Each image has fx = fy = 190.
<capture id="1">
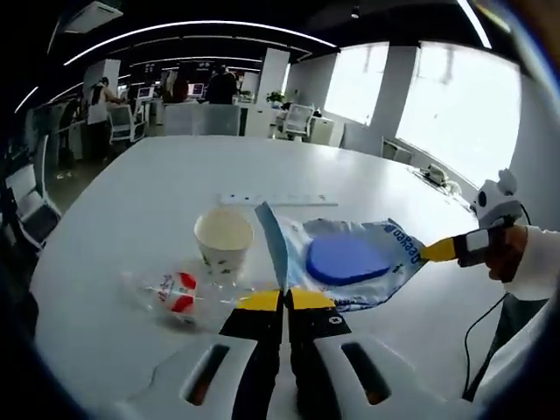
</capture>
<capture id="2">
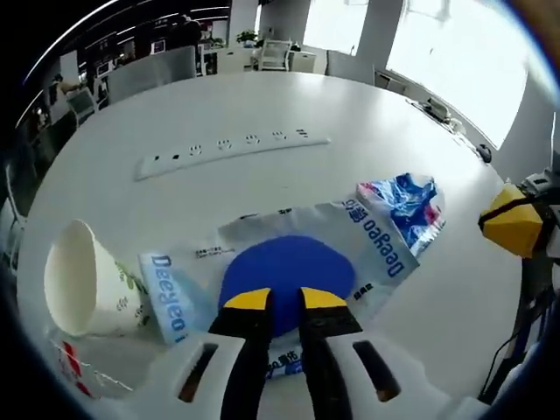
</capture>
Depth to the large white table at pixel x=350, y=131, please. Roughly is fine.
0.32 metres
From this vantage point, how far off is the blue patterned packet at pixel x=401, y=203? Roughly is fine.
0.19 metres
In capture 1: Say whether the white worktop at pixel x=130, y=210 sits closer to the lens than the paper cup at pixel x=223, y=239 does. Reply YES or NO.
NO
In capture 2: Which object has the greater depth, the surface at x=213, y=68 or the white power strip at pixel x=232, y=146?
The surface at x=213, y=68
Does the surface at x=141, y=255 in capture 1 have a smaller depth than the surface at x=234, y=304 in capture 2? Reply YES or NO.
NO
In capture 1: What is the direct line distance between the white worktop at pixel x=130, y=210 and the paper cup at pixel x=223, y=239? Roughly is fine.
0.27 metres
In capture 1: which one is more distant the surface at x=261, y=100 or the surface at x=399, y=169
The surface at x=261, y=100
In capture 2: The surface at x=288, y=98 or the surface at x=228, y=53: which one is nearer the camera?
The surface at x=288, y=98
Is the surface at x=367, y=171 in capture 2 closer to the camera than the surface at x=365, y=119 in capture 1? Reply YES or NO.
YES
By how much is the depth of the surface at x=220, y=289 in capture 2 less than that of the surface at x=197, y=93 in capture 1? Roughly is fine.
2.29 metres
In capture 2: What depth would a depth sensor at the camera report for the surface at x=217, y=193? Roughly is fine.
0.19 metres
